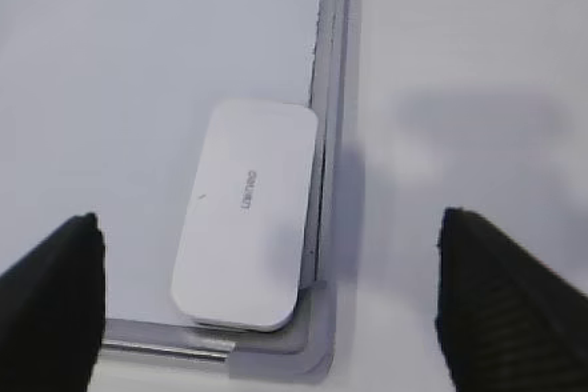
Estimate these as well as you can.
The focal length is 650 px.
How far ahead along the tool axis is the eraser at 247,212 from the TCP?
About 0.182 m
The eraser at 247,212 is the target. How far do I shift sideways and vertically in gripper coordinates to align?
Left: 0.008 m, down: 0.109 m
